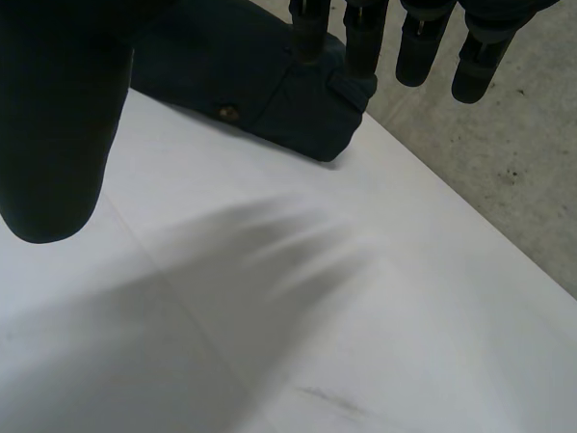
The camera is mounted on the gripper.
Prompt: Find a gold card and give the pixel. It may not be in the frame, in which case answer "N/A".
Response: N/A

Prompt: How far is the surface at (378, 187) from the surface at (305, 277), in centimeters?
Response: It's about 20.7 centimeters.

